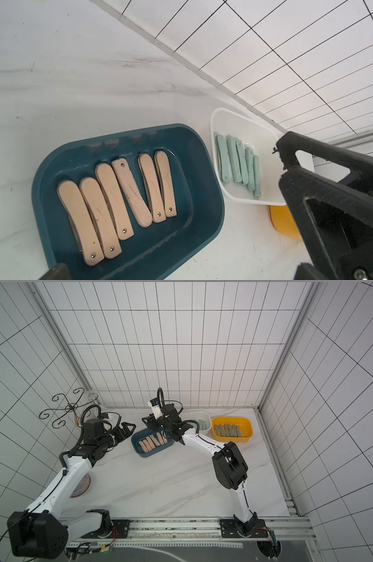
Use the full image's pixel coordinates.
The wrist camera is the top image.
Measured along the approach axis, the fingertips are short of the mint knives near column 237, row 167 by 363 millimetres.
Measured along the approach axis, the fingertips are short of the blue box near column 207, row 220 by 215 millimetres.
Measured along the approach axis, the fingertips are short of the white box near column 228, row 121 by 390 millimetres.
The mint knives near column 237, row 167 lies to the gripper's right.
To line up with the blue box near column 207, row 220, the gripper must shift right.
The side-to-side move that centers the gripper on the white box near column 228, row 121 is 108 millimetres right.
